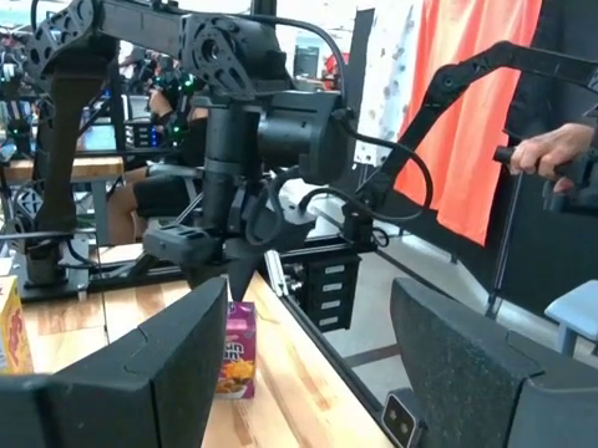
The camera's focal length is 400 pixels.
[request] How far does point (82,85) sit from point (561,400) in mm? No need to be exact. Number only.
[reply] 572
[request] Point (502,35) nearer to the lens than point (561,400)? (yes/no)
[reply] no
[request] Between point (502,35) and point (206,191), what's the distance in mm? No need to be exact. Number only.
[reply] 2847
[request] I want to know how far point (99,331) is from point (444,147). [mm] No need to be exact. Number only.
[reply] 2983
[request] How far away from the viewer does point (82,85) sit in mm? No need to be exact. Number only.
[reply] 494
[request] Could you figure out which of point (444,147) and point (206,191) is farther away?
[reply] point (444,147)
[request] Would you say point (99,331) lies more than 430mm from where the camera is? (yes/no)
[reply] yes
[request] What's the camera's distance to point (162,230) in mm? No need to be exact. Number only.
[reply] 345
